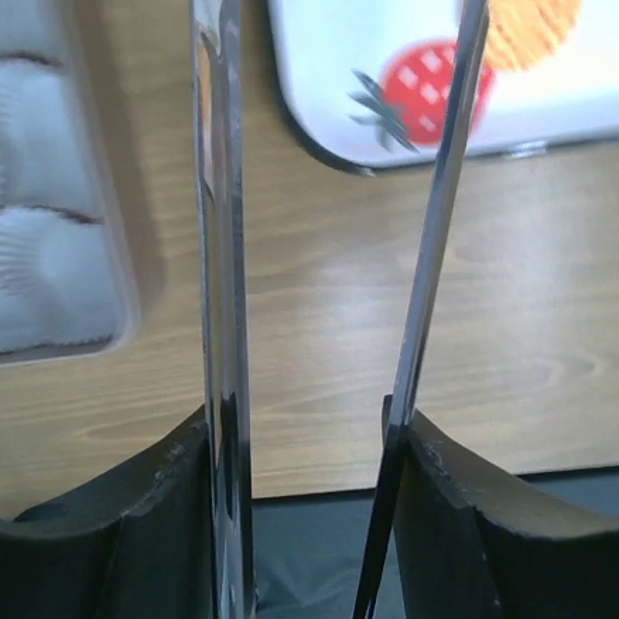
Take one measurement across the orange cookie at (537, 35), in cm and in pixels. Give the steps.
True span ≈ 3.5 cm
Endpoints: (489, 35), (568, 35)
Apparent span = 568 − 489 = 79 px
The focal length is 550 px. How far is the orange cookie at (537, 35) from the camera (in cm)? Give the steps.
Depth = focal length × true span ÷ apparent span = 550 × 3.5 ÷ 79 = 24.4 cm
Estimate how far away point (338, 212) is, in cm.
27.6
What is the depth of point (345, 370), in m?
0.309
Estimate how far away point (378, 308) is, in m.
0.295
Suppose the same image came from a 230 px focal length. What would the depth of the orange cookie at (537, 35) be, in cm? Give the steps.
Depth = focal length × true span ÷ apparent span = 230 × 3.5 ÷ 79 = 10.2 cm
